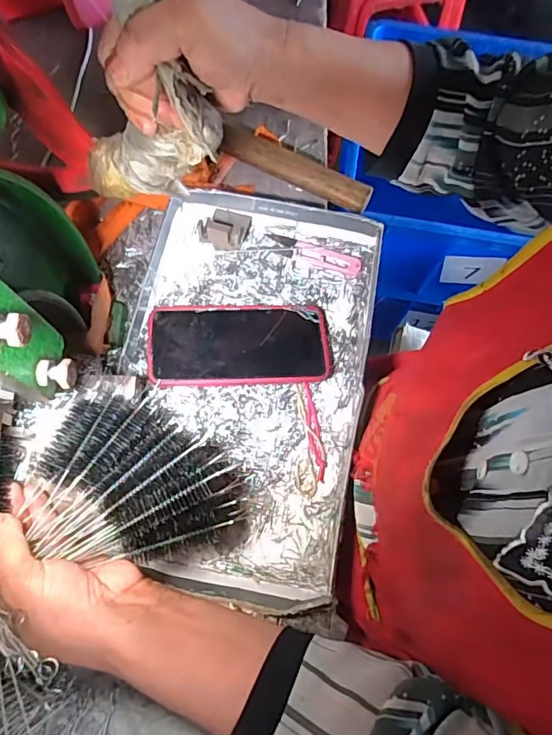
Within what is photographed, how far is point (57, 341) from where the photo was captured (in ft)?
0.898

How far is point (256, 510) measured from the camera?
0.415m

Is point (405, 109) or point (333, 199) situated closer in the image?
point (405, 109)

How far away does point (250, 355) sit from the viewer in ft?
1.436

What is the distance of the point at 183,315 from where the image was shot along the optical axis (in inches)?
17.46

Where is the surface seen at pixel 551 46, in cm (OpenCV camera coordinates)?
(48.7, -57.0, 86.1)

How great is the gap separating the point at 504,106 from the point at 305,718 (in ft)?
1.297

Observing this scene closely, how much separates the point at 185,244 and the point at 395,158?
228mm

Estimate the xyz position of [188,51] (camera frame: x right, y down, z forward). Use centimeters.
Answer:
(-4.5, -16.3, 25.0)

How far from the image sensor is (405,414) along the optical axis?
1.165ft

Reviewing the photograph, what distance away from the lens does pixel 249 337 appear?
0.444 meters

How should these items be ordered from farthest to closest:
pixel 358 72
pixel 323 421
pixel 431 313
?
pixel 431 313 → pixel 323 421 → pixel 358 72

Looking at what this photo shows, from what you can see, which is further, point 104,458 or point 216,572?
point 216,572

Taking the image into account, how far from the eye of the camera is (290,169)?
503mm

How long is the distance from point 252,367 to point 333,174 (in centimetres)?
22.2

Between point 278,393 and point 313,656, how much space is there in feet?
0.708

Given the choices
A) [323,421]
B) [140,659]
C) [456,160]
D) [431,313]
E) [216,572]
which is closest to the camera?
[140,659]

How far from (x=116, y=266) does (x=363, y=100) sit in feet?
0.934

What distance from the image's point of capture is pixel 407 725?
27.2 centimetres

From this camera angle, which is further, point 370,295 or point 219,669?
point 370,295

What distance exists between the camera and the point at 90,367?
384 millimetres

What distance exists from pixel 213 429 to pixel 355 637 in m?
0.218

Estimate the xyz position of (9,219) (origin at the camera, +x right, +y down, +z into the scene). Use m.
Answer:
(-0.185, -0.103, 0.337)
